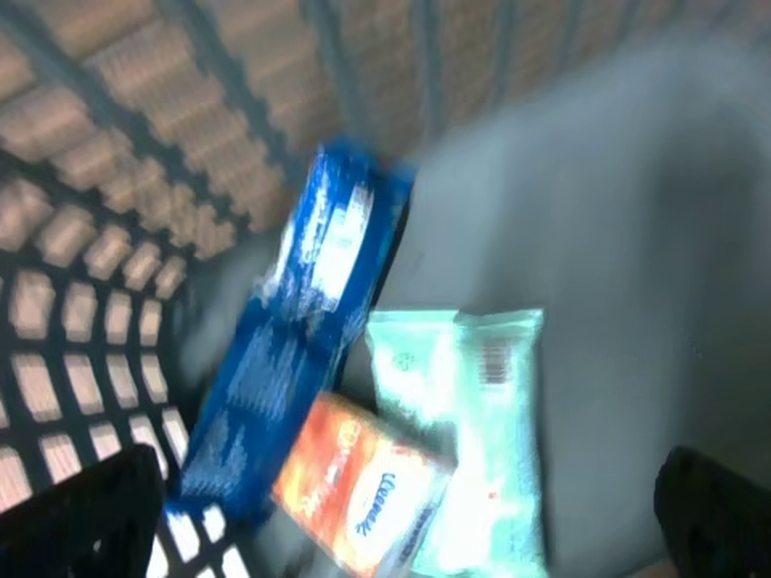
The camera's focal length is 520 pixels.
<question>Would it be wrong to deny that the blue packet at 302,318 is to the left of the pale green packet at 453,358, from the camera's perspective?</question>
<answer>yes</answer>
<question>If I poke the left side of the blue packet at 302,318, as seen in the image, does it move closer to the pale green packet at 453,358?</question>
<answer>yes</answer>
